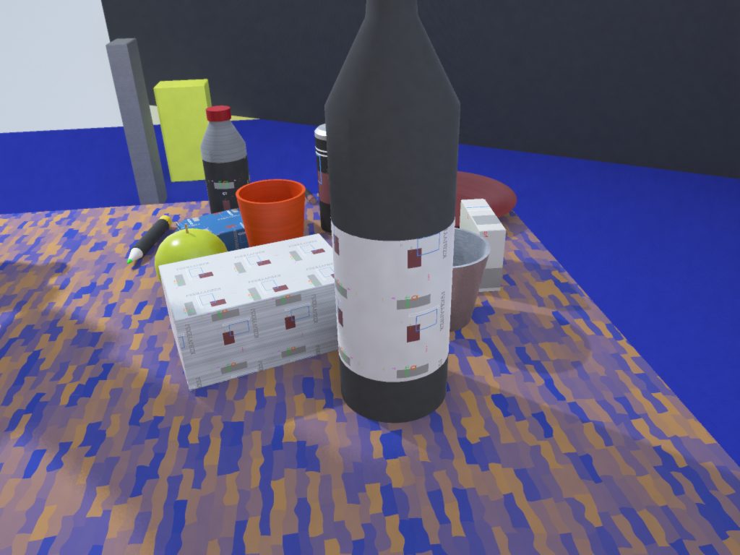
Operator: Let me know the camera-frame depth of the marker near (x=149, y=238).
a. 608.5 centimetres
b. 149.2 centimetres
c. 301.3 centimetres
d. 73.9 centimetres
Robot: d. 73.9 centimetres
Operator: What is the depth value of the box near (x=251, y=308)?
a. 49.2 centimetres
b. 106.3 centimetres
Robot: a. 49.2 centimetres
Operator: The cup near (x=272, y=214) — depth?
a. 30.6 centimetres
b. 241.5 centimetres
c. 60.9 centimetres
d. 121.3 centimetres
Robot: c. 60.9 centimetres
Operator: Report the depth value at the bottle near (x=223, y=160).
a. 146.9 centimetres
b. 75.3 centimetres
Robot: b. 75.3 centimetres
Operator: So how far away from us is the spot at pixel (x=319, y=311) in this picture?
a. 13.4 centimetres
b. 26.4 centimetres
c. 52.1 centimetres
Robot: c. 52.1 centimetres
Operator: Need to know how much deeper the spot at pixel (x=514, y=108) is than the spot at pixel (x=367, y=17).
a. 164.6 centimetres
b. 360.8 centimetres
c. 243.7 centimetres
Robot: b. 360.8 centimetres
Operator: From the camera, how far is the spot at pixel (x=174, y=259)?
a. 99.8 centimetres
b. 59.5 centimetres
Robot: b. 59.5 centimetres
